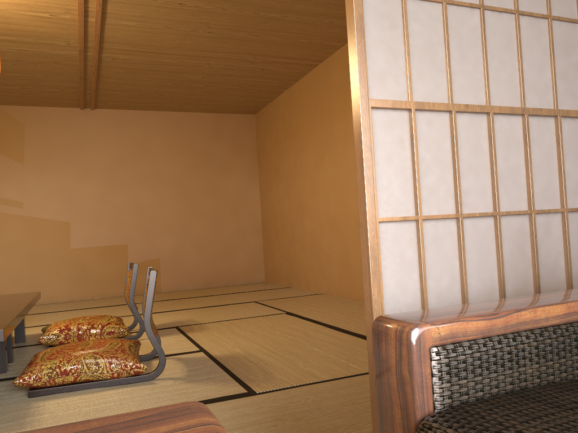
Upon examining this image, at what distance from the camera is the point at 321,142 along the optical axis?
5.45 meters

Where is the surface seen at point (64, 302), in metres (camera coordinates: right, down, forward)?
(-2.84, 0.96, 6.34)

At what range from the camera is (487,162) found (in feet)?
9.36

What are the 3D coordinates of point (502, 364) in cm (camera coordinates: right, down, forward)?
(36, 23, 84)

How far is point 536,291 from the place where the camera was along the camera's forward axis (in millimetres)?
1452

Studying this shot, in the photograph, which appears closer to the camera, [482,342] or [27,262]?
[482,342]

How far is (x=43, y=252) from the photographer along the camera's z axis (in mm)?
6294

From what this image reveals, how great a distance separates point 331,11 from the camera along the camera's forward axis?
13.5 ft

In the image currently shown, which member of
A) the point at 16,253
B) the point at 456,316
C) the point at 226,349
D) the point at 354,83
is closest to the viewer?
the point at 456,316

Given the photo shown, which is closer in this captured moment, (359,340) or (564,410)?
(564,410)

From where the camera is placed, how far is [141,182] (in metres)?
6.78

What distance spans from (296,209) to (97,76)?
2687 millimetres

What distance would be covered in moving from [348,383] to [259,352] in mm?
838

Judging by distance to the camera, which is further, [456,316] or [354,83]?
[354,83]

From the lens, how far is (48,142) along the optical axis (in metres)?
6.37

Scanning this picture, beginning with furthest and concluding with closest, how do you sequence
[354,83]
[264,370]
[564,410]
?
[264,370]
[354,83]
[564,410]

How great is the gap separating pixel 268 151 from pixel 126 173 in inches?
76.5

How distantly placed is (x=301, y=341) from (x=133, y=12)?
2.85 meters

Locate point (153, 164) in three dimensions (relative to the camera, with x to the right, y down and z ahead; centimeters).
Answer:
(-186, -84, 685)

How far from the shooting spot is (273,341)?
3.21 metres

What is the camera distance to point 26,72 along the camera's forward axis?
510cm

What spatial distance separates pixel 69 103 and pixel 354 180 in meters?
3.84

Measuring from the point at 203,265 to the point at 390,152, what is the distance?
4.63m
